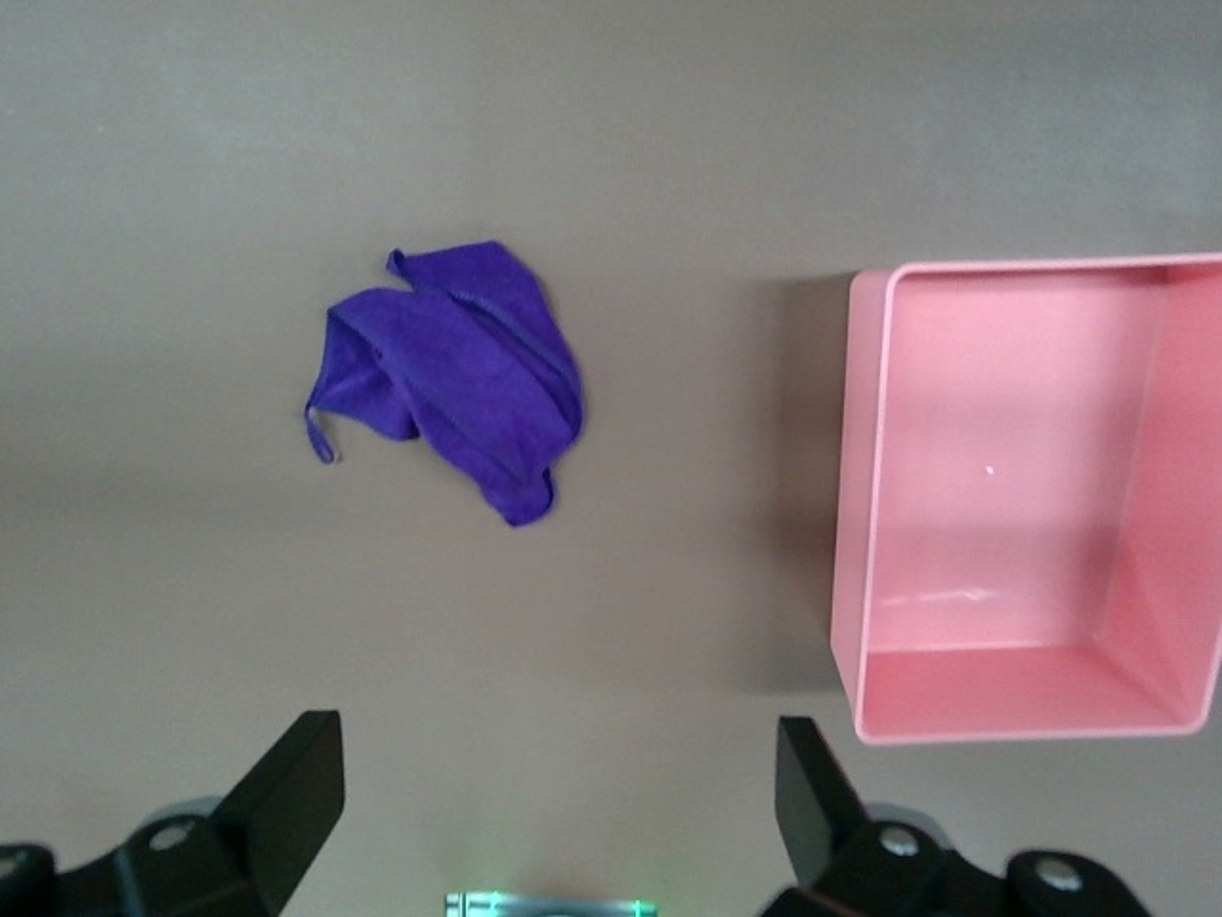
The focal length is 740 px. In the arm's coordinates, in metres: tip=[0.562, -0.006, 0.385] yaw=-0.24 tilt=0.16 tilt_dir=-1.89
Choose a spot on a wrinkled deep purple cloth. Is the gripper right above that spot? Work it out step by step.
Wrinkled deep purple cloth: pixel (461, 362)
Going straight down, the gripper lands at: (602, 394)
Offset right in the image ≈ -0.093 m
Offset up in the image ≈ 0.031 m
Image right, in the arm's axes = (cos(yaw), sin(yaw)) = (cos(-0.24), sin(-0.24)) = (0.971, -0.238)
Image up, in the arm's axes = (-sin(yaw), cos(yaw)) = (0.238, 0.971)
Move = offset right · image right + offset up · image up = -0.093 · (0.971, -0.238) + 0.031 · (0.238, 0.971) = (-0.083, 0.052) m
New position = tip + move = (0.562, -0.006) + (-0.083, 0.052) = (0.479, 0.046) m
Distance to move = √((-0.083)² + 0.052²) = 0.098 m
Lined up (within 0.02 m)? 0.098 ≥ 0.02, so no
